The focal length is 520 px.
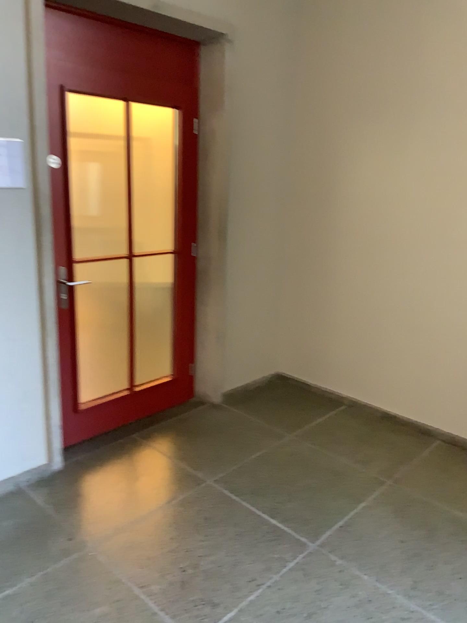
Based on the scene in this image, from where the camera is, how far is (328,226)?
3678 millimetres

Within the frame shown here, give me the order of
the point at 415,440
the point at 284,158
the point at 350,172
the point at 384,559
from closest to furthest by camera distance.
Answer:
the point at 384,559 < the point at 415,440 < the point at 350,172 < the point at 284,158

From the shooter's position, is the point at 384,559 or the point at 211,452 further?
the point at 211,452

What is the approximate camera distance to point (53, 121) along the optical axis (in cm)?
259

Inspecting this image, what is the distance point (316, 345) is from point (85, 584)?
235 cm

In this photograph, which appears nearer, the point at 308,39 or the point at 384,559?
the point at 384,559

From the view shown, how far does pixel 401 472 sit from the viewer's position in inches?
114

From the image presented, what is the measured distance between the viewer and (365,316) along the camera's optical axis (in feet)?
11.8

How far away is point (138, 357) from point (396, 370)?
1.72 metres

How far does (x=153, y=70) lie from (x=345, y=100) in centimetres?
129

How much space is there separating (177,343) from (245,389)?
28.0 inches

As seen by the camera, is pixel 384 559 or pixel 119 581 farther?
pixel 384 559

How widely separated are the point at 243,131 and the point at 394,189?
1.05m

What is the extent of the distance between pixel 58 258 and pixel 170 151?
1.01m

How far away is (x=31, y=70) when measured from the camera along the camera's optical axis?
90.7 inches

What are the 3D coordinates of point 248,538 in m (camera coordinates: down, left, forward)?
(1.06, -0.07, 2.36)

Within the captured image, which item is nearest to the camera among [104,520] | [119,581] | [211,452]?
[119,581]

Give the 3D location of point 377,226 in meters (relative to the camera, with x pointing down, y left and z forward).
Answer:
(-0.52, -0.96, 3.42)

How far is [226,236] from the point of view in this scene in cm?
350

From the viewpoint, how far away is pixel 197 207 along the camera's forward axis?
3408mm

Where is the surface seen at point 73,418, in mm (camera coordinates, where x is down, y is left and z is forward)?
(673, 943, 3055)

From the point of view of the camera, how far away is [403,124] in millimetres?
3186

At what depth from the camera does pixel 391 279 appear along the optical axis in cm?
340
